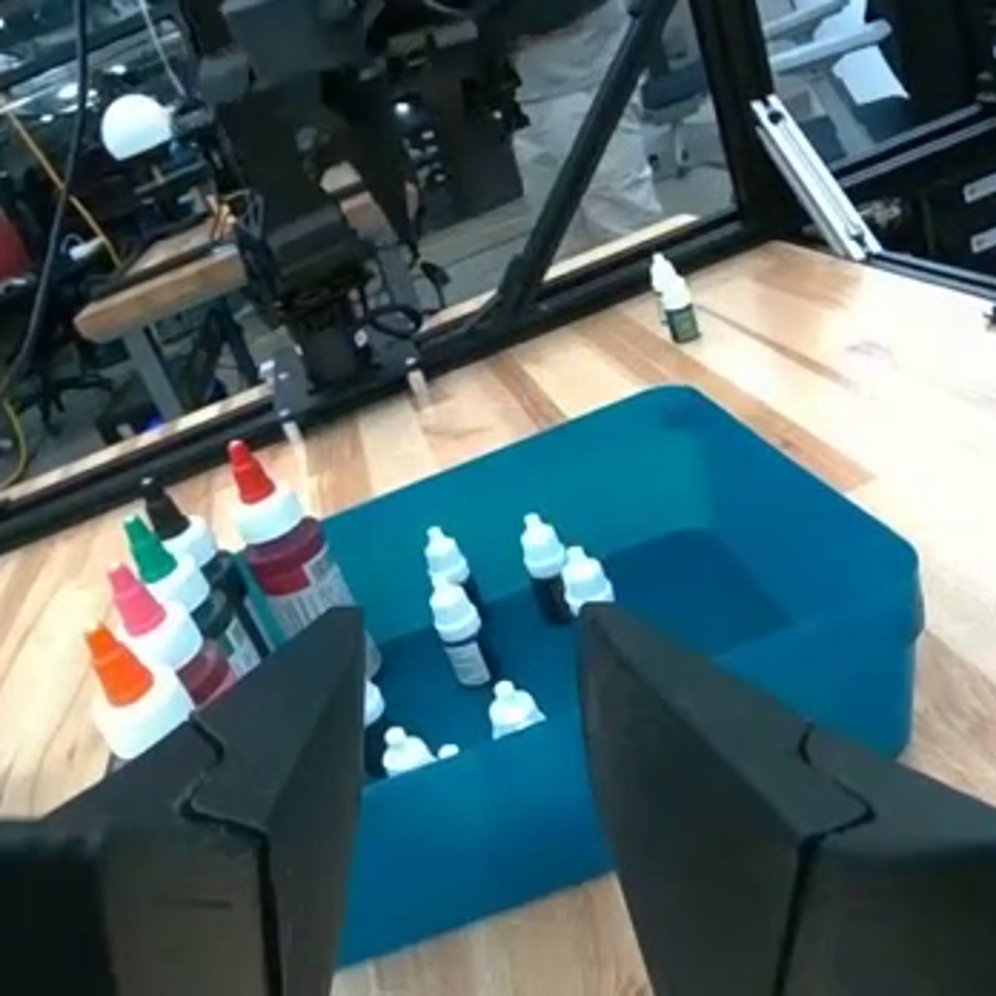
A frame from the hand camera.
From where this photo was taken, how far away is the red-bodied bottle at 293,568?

Close to 38.5 centimetres.

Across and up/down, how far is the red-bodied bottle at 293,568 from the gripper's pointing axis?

The gripper should go 5.3 centimetres left and 10.7 centimetres down.

